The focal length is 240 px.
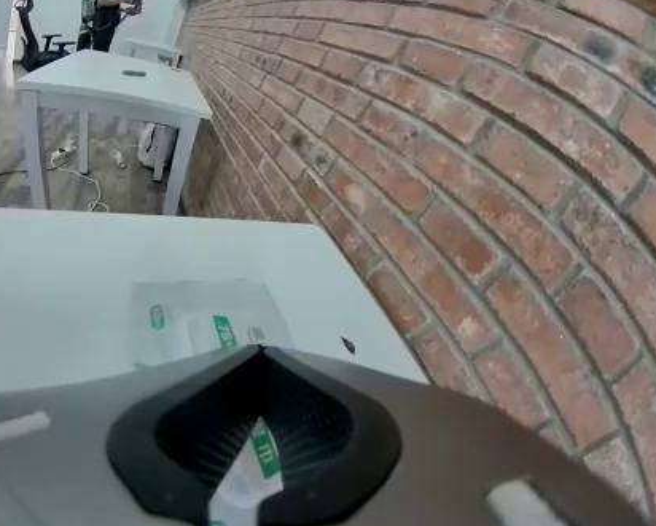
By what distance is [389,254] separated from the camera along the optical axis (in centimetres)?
35.2

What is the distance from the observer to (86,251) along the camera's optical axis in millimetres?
148

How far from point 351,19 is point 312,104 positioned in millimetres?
192

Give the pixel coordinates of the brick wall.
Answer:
[515, 115]

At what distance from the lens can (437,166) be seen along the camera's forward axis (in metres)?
0.294

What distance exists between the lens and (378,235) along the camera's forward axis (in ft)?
1.192

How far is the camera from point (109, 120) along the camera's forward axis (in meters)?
1.240

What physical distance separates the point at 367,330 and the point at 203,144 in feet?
3.575

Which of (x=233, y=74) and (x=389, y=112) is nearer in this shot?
(x=389, y=112)

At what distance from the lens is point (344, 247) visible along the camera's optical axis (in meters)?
0.407

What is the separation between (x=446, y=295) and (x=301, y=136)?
39.9cm

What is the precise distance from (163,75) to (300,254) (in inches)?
38.99

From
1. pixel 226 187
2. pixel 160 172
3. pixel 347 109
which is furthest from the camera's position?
pixel 160 172

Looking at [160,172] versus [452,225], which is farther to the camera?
[160,172]

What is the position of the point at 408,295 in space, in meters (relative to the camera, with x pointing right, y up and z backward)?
(0.110, -0.045, -0.335)

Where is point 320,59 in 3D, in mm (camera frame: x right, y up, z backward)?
(9, 422, -406)

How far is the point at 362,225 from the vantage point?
0.381m

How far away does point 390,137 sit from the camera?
1.092ft
